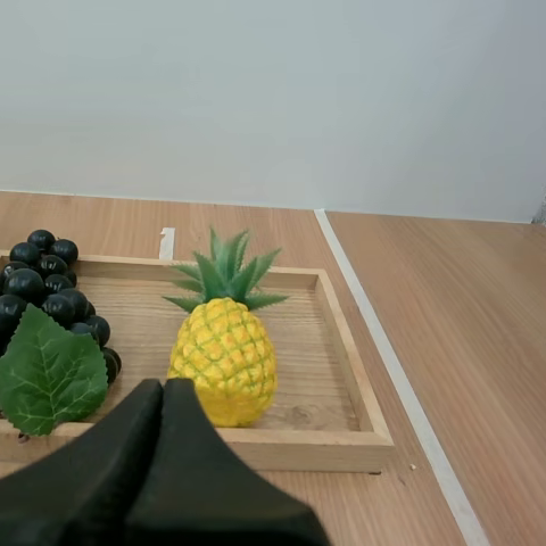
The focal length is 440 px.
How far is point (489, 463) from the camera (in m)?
0.25
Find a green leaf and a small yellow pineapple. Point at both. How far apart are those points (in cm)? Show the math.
Green leaf: pixel (51, 372), depth: about 21.7 cm
Small yellow pineapple: pixel (223, 356), depth: about 21.3 cm
Offset across the image: about 8.5 cm
Depth offset = 21.7 - 21.3 = 0.4 cm
Distance = sqrt(offset across the image^2 + depth offset^2) = sqrt(8.5^2 + 0.4^2) = 8.5 cm
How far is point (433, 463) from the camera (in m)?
0.25
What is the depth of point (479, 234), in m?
0.48
